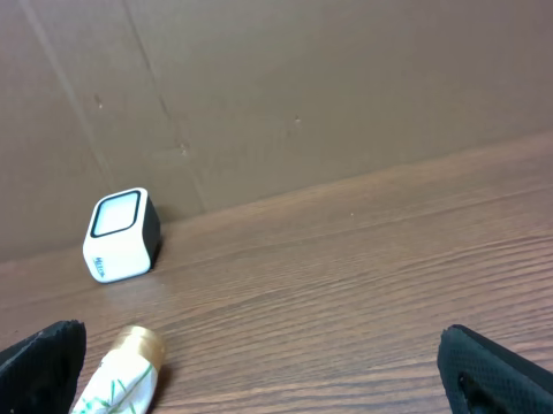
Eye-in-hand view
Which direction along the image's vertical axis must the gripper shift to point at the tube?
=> down
